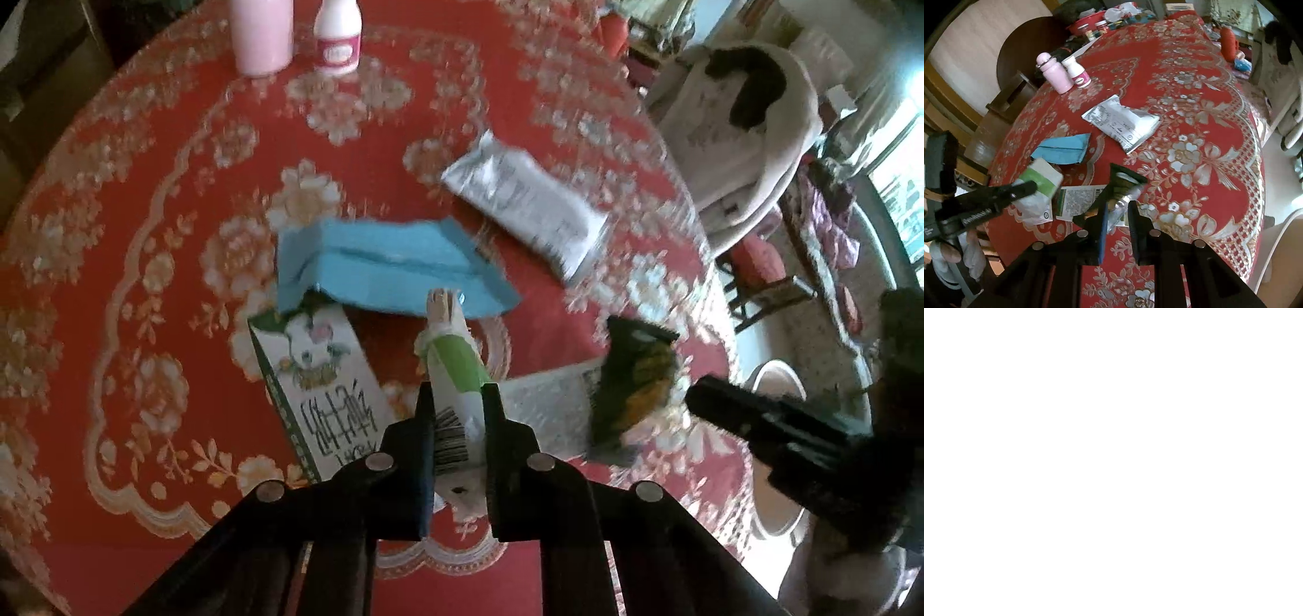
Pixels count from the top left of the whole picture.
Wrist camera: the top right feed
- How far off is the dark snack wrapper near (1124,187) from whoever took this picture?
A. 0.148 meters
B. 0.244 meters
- A
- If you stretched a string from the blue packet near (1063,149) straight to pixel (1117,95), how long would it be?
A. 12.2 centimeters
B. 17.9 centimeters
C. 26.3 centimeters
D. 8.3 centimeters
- B
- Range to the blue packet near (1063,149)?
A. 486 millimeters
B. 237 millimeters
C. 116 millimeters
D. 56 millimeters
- B
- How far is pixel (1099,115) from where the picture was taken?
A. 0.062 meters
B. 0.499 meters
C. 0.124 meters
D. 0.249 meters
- D
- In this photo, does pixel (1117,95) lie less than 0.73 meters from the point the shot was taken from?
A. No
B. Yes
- B
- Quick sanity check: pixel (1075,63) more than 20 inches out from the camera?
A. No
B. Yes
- A
